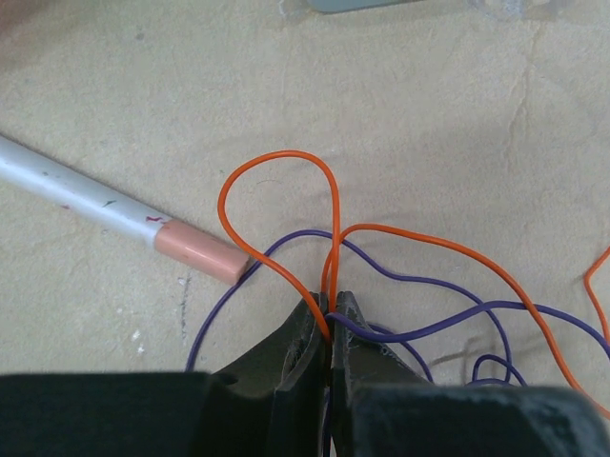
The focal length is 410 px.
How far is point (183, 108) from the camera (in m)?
0.149
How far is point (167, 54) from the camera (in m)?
0.149
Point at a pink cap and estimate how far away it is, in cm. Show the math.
Location: (191, 247)
Endpoints: (158, 231), (244, 271)
Apparent size = sqrt((244 - 158)^2 + (271 - 231)^2) = 95 px
Physical size ≈ 3.3 cm
Distance from the camera = focal length * physical size / apparent size = 410 * 3.3 / 95 = 14.2 cm
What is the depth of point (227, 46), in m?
0.151
